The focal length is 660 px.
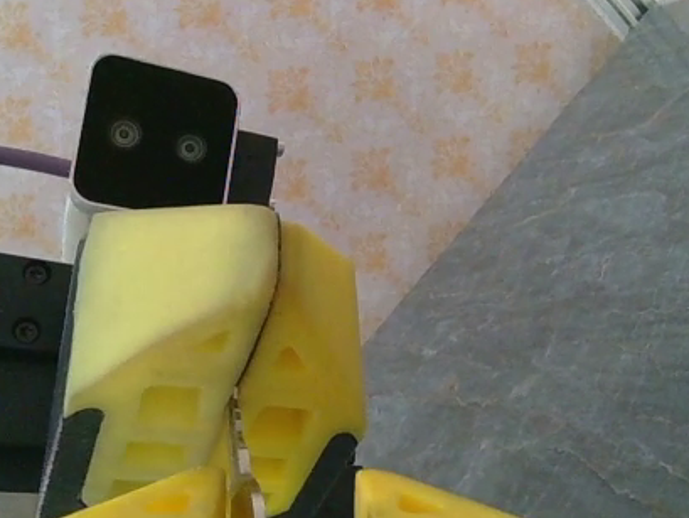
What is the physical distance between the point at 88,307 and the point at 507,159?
71.7 cm

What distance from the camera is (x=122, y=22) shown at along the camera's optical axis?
63.4 cm

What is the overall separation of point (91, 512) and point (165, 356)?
2.3 cm

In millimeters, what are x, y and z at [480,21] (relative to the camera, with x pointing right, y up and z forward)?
(149, 261, 731)

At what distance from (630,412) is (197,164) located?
29.2cm

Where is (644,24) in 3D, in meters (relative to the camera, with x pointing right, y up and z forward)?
(0.300, 0.236, 0.680)

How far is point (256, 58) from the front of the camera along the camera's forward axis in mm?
674

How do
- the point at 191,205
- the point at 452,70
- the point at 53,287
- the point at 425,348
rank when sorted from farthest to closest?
the point at 452,70, the point at 425,348, the point at 191,205, the point at 53,287

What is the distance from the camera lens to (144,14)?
638 mm

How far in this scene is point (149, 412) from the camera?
9.7 centimetres

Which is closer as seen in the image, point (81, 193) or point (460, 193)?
point (81, 193)

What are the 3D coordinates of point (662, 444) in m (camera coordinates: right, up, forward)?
(0.158, -0.092, 0.340)

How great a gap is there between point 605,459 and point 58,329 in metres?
0.305

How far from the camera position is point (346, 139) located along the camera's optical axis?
28.06 inches

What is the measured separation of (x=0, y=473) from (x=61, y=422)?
0.061 metres

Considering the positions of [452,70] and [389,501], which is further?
[452,70]

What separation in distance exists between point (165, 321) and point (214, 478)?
0.022 meters

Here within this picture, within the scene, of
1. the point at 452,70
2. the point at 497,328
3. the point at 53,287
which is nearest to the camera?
the point at 53,287

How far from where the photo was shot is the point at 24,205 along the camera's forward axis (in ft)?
2.095

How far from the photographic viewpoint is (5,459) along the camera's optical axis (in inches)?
5.59

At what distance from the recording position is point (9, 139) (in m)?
0.624

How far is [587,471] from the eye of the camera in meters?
0.363

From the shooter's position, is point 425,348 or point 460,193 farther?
point 460,193
